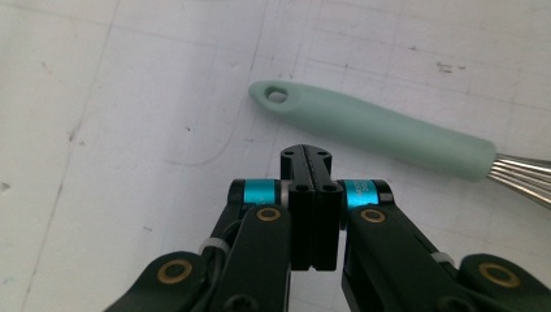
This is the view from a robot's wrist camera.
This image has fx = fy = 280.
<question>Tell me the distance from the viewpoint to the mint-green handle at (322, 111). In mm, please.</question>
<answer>149 millimetres, roughly.</answer>
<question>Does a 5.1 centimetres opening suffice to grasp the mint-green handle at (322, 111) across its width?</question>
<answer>Yes.</answer>
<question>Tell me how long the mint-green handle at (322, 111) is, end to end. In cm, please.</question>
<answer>Maybe 13.7 centimetres.</answer>
